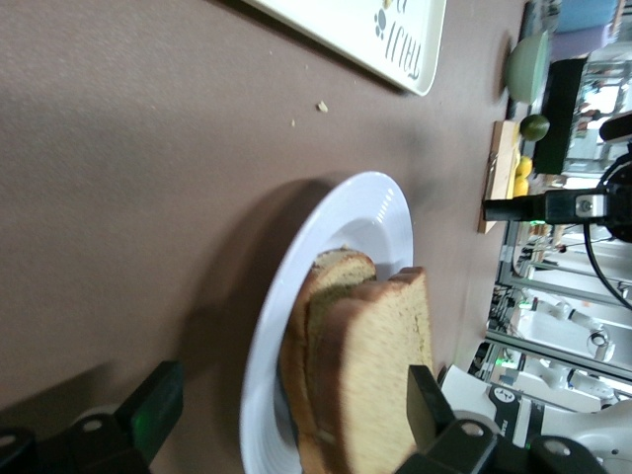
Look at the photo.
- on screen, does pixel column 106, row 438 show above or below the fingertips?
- Below
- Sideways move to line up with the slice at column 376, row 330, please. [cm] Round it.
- 4 cm to the right
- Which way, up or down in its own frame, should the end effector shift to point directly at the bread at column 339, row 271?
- Up
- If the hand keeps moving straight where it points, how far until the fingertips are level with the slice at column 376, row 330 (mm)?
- 65 mm
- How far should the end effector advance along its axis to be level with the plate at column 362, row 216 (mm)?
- 93 mm
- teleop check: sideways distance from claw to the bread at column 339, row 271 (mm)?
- 23 mm to the right
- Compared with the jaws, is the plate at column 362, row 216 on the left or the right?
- Right
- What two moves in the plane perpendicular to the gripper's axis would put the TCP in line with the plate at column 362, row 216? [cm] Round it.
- 4 cm to the right, then 7 cm up
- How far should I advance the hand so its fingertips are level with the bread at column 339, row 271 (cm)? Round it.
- 9 cm
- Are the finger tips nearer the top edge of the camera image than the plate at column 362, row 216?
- No
